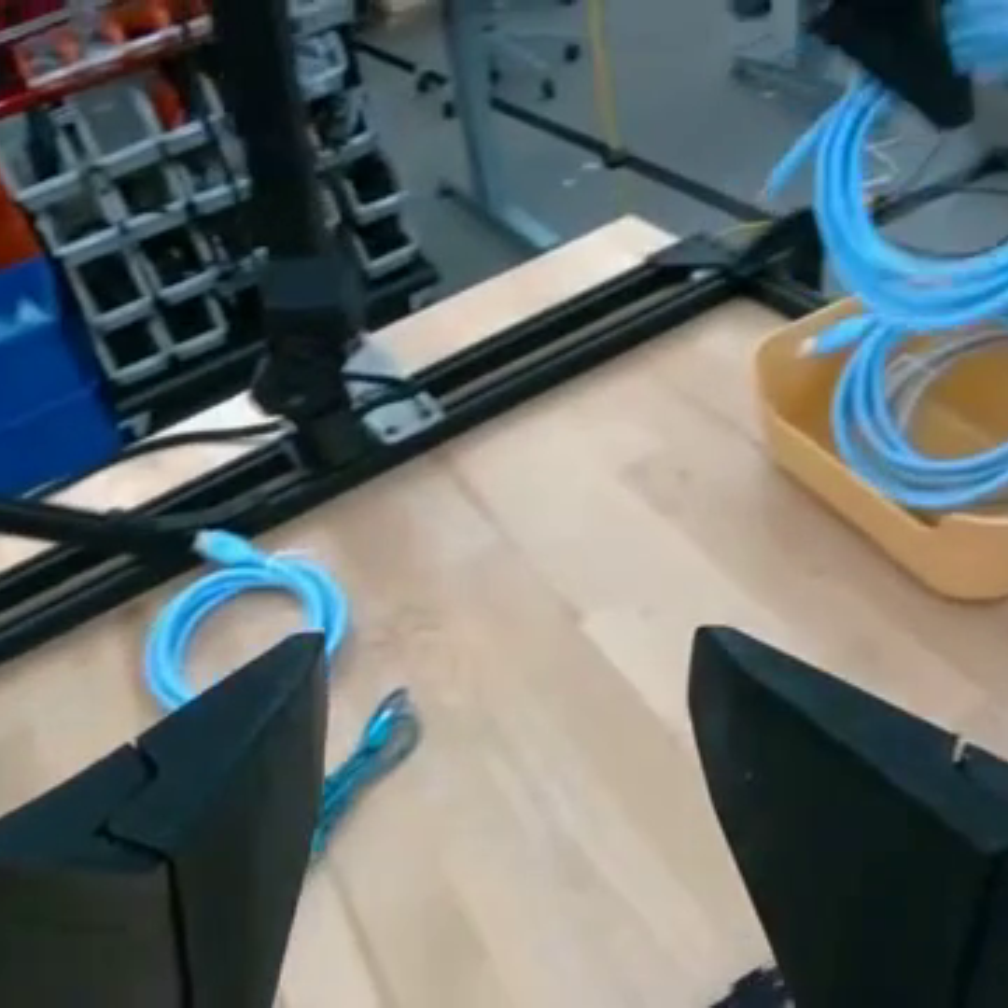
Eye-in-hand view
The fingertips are 34 centimeters off the table.
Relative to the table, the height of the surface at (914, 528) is 5 centimeters.
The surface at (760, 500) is 0 centimeters above the table.
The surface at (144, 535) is 5 centimeters above the table.
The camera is 43 centimeters above the table.
